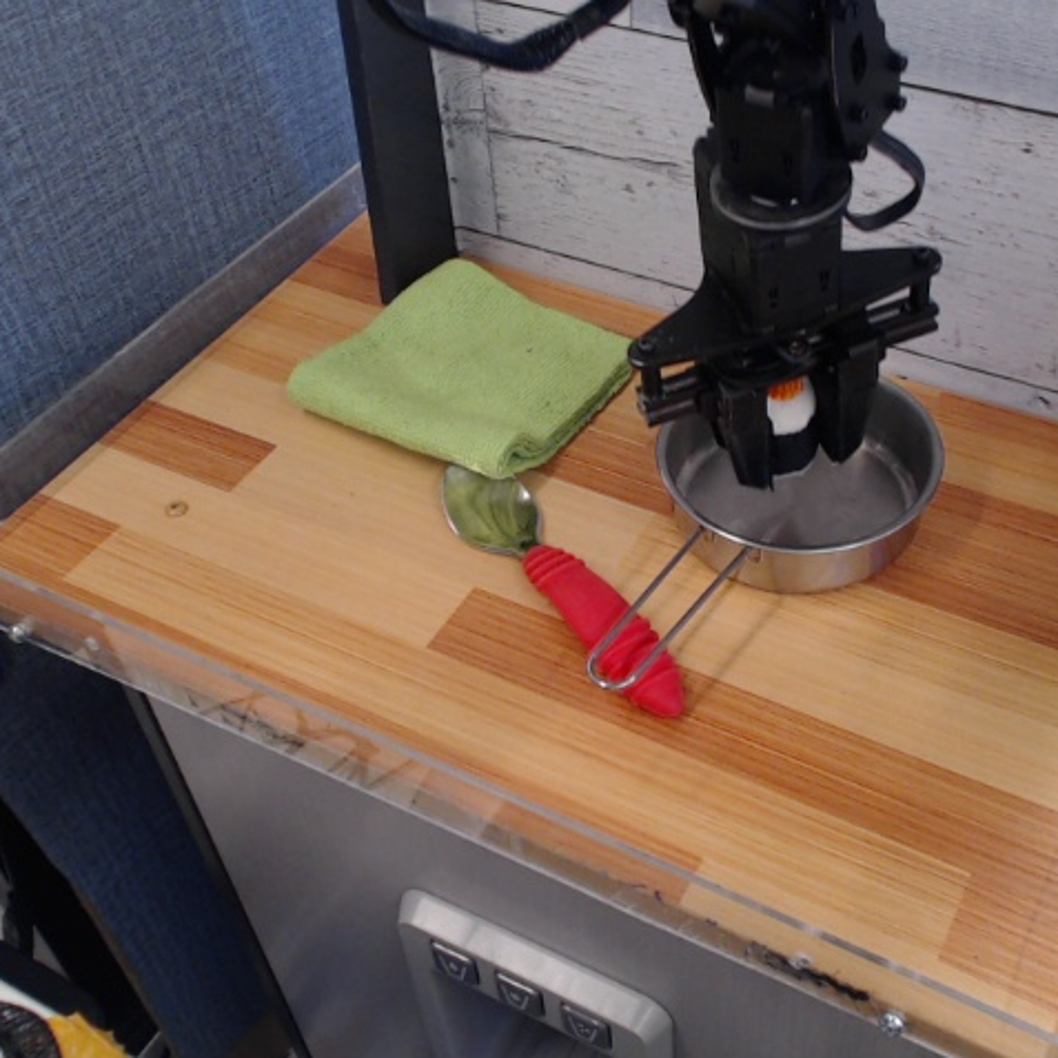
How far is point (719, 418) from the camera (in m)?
0.42
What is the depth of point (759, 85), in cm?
35.0
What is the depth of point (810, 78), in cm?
35.0
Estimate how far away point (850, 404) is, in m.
0.44
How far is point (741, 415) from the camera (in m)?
0.42
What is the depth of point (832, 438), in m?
0.46
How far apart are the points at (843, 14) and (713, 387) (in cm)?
12.8
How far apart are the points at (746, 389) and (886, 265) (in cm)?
5.9
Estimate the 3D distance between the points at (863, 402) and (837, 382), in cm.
1.1
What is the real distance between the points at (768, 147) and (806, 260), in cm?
4.1
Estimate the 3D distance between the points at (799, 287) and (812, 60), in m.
0.07
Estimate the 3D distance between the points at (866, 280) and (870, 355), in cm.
2.4
